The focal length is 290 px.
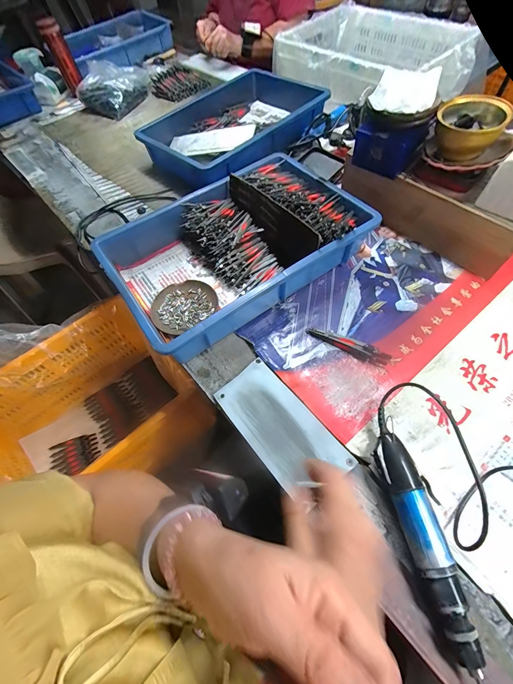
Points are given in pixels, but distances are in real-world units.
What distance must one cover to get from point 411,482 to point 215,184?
60.2cm

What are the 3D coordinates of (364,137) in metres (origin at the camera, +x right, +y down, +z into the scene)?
(0.187, -0.353, 0.508)

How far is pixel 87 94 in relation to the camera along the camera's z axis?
0.980m

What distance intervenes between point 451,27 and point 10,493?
4.896 feet

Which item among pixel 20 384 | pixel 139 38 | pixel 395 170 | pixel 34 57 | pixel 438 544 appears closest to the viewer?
pixel 438 544

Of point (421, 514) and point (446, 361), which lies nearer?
point (421, 514)

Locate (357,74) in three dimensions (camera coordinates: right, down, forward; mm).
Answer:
(280, -740, 814)

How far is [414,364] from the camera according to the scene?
0.449m

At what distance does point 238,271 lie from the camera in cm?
53.2

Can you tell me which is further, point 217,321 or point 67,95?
point 67,95

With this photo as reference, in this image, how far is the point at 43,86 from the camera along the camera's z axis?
107.5 cm

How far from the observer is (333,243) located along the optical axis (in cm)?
47.9

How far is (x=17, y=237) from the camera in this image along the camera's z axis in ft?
3.680

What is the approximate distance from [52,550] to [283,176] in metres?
0.665

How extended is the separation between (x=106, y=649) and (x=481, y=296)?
2.093ft

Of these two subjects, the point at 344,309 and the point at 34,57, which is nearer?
the point at 344,309

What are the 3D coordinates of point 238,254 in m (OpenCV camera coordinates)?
(-0.033, -0.160, 0.537)

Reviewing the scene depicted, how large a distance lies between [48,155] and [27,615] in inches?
42.50

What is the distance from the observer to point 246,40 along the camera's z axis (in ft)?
3.334

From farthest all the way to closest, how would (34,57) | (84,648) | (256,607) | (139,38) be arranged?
1. (139,38)
2. (34,57)
3. (84,648)
4. (256,607)

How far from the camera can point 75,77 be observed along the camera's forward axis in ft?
3.445

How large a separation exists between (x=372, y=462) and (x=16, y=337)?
0.742 metres

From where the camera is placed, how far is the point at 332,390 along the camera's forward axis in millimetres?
435
